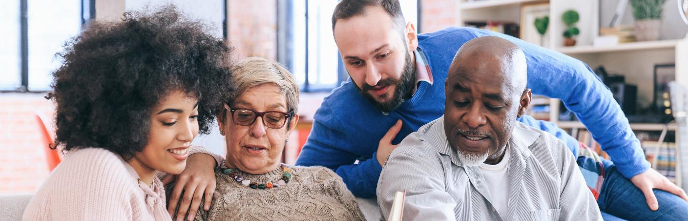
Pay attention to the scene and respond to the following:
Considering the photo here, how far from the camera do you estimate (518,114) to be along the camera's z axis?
1.61m

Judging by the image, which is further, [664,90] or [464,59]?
[664,90]

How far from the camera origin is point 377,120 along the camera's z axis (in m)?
2.08

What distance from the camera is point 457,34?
7.13 feet

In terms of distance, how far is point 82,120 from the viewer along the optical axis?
1.23 metres

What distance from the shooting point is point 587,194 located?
64.3 inches

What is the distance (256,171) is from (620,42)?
3.29 meters

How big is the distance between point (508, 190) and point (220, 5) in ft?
4.92

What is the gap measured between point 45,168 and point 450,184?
4.97 meters

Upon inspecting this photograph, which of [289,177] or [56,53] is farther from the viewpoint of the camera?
[289,177]

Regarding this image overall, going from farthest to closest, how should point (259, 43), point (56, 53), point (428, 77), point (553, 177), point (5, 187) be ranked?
point (259, 43)
point (5, 187)
point (428, 77)
point (553, 177)
point (56, 53)

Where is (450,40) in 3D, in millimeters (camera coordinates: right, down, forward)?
(405, -266, 2160)

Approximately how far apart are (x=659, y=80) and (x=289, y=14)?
4401mm

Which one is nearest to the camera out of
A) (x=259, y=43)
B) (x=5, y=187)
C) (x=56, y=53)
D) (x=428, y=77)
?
(x=56, y=53)

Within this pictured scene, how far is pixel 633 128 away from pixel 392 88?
2.71 metres

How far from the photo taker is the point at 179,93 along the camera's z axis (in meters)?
1.32

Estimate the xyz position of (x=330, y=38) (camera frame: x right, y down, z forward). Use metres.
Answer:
(-0.16, -0.90, 7.14)

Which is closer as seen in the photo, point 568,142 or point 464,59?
point 464,59

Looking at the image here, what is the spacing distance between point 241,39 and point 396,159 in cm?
586

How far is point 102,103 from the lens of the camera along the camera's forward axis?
4.01ft

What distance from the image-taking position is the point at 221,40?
1506 mm

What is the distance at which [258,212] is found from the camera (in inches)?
61.0

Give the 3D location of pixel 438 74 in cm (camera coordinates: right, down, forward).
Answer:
(35, -13, 210)
